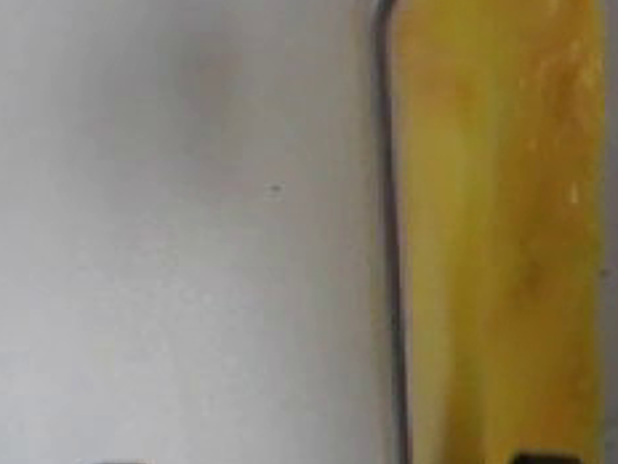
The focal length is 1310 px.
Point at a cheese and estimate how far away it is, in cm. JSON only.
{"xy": [502, 294], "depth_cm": 17.3}
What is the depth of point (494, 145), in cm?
16.9
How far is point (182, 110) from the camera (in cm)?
17.8
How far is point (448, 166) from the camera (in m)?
0.170
